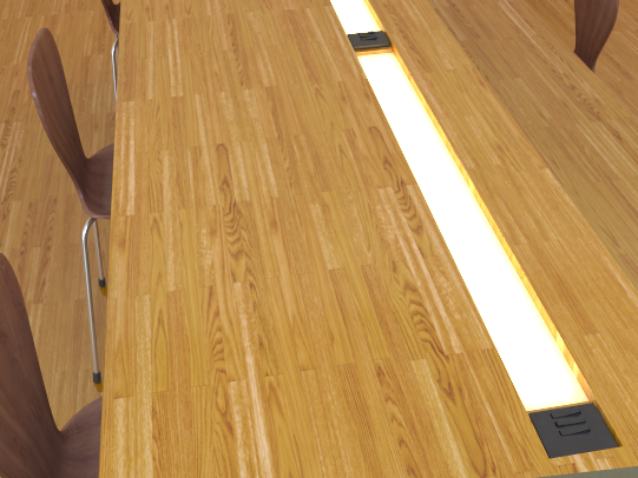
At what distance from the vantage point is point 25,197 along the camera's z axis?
3.21m

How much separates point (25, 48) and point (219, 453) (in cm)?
340

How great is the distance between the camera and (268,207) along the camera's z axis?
1.78 meters

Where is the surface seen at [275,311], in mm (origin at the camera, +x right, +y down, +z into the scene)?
(-62, 104, 1508)

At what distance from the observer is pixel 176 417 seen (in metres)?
1.32

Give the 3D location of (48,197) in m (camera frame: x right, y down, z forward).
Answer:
(-0.80, -0.12, 3.21)

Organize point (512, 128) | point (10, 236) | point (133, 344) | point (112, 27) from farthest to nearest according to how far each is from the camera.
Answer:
point (112, 27) → point (10, 236) → point (512, 128) → point (133, 344)

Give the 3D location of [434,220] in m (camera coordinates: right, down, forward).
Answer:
(0.19, -0.03, 1.70)

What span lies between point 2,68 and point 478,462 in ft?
11.1

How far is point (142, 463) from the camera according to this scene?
1.25m

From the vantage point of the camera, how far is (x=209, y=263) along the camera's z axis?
1637 millimetres

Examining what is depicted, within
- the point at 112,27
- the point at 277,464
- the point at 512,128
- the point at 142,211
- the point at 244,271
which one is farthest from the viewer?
the point at 112,27

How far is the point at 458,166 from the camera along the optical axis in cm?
190

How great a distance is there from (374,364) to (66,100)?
4.20 ft

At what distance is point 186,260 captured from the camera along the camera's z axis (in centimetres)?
165

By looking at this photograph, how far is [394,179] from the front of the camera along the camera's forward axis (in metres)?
1.84

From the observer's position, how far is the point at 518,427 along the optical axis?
1248mm

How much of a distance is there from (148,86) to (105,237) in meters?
0.80

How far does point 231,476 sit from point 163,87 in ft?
4.02

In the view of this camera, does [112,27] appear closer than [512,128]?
No

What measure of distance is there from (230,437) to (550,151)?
155 centimetres

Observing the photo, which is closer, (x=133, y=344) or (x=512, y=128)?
(x=133, y=344)

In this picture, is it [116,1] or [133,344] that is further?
[116,1]
